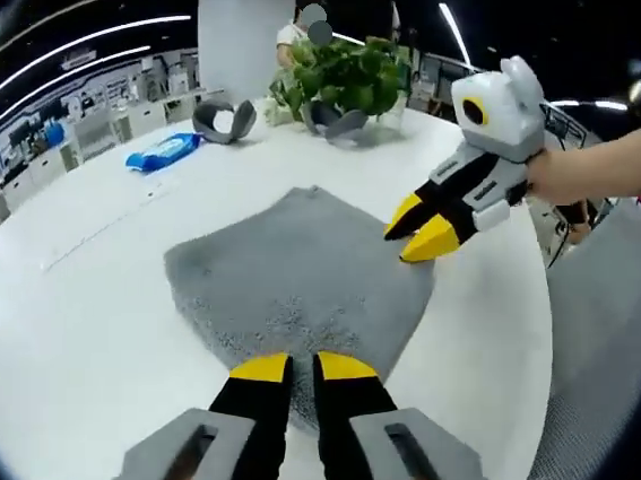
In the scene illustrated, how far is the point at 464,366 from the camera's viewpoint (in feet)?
0.489

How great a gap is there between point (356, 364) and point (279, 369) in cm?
3.4

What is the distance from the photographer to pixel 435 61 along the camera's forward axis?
4082mm

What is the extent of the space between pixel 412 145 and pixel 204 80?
3568mm

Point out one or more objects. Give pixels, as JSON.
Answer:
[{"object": "round white table", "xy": [71, 355]}]

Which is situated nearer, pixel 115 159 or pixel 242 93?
pixel 115 159

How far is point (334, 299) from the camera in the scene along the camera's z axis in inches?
5.83

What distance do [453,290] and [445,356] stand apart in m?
0.077

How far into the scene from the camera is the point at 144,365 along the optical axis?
0.127 meters

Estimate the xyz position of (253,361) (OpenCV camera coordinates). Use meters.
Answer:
(-0.030, 0.055, 0.095)

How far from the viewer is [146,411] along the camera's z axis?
0.326 ft

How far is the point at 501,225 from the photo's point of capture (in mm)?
331

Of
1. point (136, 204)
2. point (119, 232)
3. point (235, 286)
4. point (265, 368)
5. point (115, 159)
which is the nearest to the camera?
point (265, 368)

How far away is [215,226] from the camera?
0.856ft

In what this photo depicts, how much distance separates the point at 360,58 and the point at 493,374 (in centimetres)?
64.3

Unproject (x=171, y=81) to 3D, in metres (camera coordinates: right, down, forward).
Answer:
(-2.061, -2.249, 2.318)

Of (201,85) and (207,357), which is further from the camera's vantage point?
(201,85)

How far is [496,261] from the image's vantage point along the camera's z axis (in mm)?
255
